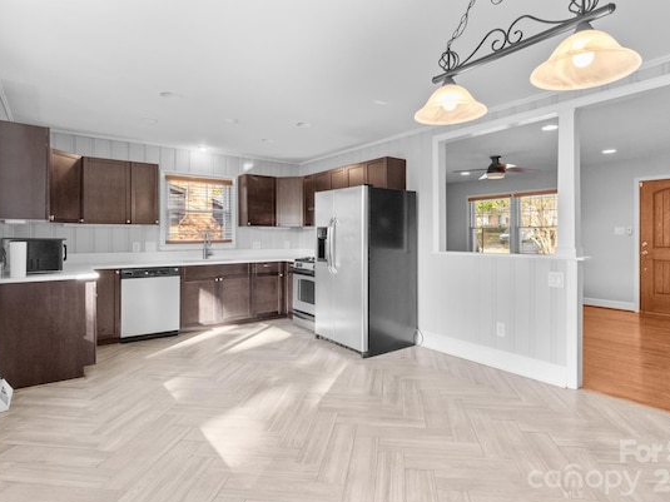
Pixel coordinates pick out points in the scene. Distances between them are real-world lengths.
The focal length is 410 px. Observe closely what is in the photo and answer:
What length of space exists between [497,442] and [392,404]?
0.78 meters

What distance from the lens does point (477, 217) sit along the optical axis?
873 cm

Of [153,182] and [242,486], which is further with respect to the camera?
[153,182]

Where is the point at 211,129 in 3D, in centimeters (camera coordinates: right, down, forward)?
(-143, -140, 473)

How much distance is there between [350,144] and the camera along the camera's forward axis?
5373 millimetres

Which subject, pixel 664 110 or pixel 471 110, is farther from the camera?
pixel 664 110

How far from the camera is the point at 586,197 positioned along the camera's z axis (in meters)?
6.82

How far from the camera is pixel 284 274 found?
5.90 metres

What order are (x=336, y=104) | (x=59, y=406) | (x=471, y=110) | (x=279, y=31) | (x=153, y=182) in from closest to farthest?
(x=471, y=110) < (x=279, y=31) < (x=59, y=406) < (x=336, y=104) < (x=153, y=182)

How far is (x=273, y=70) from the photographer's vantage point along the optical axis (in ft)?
10.1

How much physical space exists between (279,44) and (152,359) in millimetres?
3158

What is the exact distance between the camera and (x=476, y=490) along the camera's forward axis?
1965mm

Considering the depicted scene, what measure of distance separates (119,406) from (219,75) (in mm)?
2582

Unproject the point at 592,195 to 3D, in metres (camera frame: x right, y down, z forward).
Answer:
(4.38, -0.94, 6.74)

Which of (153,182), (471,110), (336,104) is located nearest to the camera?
(471,110)

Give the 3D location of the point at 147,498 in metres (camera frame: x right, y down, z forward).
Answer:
(-0.88, 1.16, 1.95)

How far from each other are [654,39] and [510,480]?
278 cm

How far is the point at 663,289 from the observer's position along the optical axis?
607 centimetres

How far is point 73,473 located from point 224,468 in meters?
0.78

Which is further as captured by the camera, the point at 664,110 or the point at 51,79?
the point at 664,110

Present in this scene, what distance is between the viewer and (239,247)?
6145 mm

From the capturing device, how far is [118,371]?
12.3ft

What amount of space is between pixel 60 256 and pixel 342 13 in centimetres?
335
